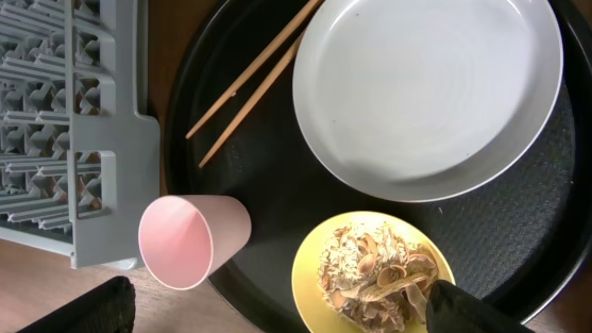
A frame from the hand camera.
The point at x=456, y=71 — depth? 26.9 centimeters
What distance is there between the point at x=193, y=237 and the point at x=353, y=205? 14.6 centimeters
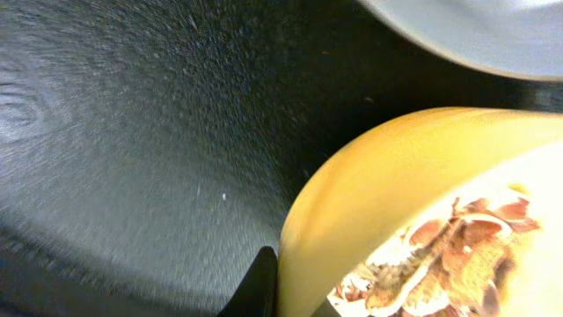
The point at x=142, y=134 — depth? 10.0 centimeters
What distance is there between the point at x=315, y=101 and the point at x=354, y=138? 2.1 centimeters
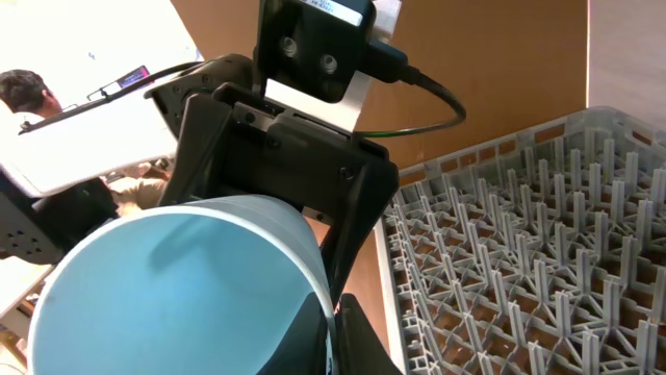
The point at x=490, y=88 — depth? 79.6 centimeters
What distance is there between the point at x=645, y=248 and the point at x=459, y=354? 30.6 centimeters
